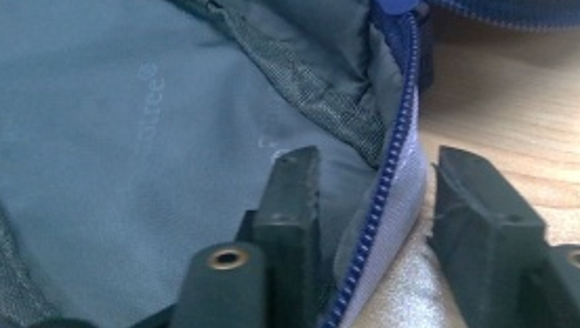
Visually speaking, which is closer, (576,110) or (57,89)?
(576,110)

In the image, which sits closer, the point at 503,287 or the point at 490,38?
the point at 503,287

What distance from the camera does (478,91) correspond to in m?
0.129

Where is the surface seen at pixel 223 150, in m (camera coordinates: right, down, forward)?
(-0.016, -0.003, 0.113)

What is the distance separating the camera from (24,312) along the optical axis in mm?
99

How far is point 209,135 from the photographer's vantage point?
11.8 centimetres

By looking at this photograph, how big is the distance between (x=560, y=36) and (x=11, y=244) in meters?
0.157

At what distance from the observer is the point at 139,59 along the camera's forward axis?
0.149 m

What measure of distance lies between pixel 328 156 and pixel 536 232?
0.050m

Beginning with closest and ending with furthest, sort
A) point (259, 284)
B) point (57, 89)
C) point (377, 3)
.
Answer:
point (259, 284) → point (377, 3) → point (57, 89)

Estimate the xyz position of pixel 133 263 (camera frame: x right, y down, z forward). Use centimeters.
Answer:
(-3.2, 2.1, 10.0)

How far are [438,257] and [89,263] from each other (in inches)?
2.97

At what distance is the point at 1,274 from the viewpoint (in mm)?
104

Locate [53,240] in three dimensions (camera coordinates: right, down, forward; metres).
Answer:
(-0.052, 0.017, 0.107)

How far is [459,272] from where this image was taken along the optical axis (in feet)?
0.256

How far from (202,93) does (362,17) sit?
0.052 meters

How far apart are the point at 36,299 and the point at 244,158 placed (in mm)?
52

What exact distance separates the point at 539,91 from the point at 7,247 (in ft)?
0.460

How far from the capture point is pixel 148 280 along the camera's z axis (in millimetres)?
97

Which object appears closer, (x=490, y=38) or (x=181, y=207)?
(x=181, y=207)

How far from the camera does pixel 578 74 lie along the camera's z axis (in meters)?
0.124

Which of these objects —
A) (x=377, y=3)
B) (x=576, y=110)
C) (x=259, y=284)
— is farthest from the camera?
(x=576, y=110)

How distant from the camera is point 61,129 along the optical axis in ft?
0.446
